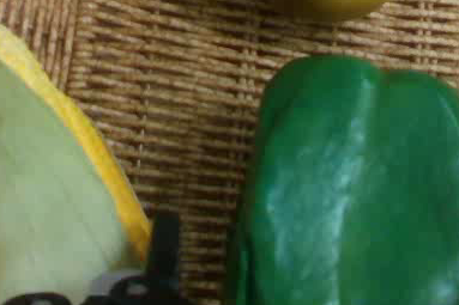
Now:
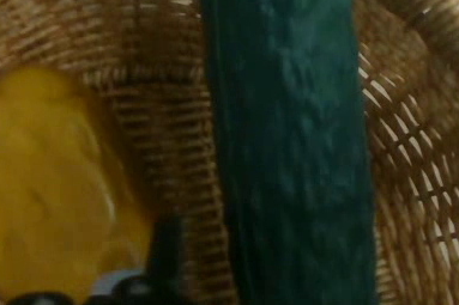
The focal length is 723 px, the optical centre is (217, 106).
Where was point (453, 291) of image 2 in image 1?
out of view
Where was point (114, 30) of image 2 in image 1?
out of view
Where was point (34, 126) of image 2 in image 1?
out of view
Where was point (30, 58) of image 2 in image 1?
out of view
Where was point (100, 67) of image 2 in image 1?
out of view
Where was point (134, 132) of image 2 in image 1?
out of view
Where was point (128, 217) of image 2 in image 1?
out of view
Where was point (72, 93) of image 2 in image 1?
out of view
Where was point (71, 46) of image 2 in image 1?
out of view
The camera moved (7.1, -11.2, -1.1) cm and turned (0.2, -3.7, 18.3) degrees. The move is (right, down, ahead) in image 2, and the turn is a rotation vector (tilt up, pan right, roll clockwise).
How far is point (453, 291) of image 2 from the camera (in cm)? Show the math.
In image 1: out of view, so can't triangulate
Depth by eye: about 23.1 cm
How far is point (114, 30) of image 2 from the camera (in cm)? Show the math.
In image 1: out of view, so can't triangulate
Depth by eye: about 26.9 cm
